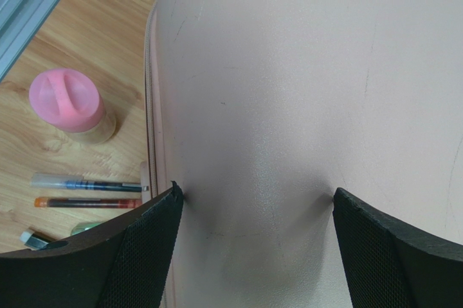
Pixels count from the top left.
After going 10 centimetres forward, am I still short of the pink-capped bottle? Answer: no
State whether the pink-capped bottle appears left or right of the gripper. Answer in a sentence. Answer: I'd say left.
